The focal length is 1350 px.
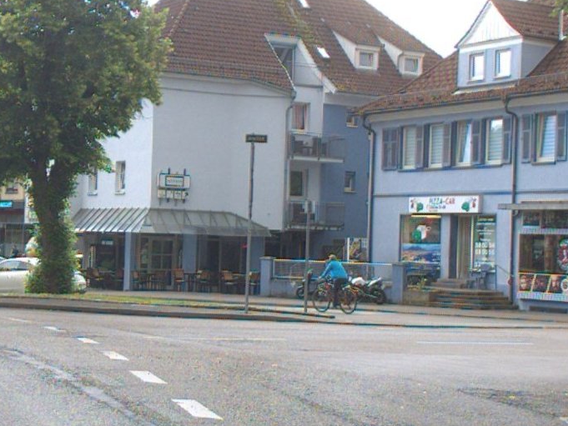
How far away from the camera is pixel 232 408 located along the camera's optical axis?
1285 cm

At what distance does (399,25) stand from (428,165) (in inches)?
645

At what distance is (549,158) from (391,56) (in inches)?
728

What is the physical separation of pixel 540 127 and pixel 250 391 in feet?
116

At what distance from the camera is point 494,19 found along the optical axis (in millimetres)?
50672

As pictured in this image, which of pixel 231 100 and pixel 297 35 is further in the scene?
pixel 297 35

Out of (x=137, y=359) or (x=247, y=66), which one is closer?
(x=137, y=359)

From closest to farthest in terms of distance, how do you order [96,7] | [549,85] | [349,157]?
1. [96,7]
2. [549,85]
3. [349,157]

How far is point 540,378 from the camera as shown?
1913 centimetres

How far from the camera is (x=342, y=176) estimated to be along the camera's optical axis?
6187 centimetres

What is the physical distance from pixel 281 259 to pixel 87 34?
26.8m

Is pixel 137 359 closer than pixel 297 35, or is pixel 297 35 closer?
pixel 137 359

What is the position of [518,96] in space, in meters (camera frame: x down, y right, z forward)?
(-3.86, 8.06, 47.89)

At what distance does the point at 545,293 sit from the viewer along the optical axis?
47.3 metres

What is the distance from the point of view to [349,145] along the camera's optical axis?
2443 inches

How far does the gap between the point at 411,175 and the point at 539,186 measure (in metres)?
6.96

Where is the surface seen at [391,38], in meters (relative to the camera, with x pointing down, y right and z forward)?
(-7.95, 5.09, 65.56)

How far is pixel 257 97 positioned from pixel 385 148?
22.2 feet

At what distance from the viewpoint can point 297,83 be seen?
63263 millimetres

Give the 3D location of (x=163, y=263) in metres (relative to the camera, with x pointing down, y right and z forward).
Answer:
(2.21, -5.50, 60.94)

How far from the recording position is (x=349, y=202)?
6212cm

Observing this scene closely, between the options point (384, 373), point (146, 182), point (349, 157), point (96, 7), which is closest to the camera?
point (384, 373)

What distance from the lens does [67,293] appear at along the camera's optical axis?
38323 mm
